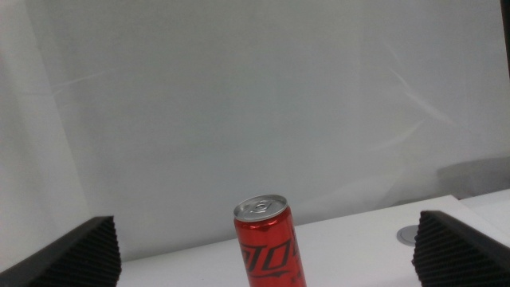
Distance from the jaw tips to the can at (268, 238) along the approach axis?
Answer: Projected onto the approach axis, the distance from the fingertips to the can at (268, 238) comes to 15.8 cm.
is it lined up with the can at (268, 238) within 5 cm or not
Answer: no
